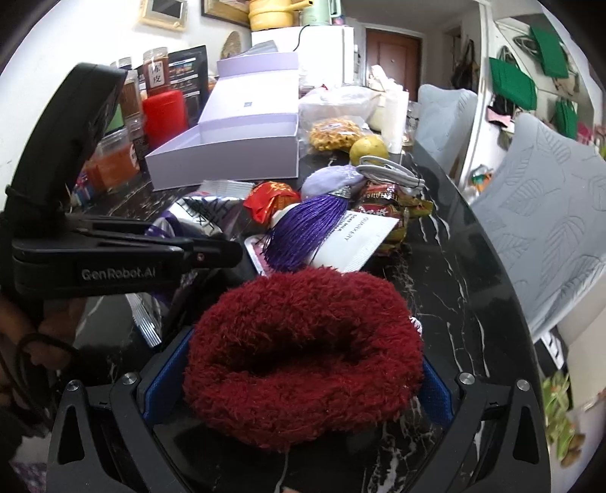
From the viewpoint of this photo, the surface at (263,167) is twenty-eight centimetres away.
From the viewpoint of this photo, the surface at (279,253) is fifteen centimetres away.
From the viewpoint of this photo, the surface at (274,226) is seventeen centimetres away.
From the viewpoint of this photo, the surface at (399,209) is fifteen centimetres away.
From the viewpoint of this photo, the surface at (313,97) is thirty-nine centimetres away.
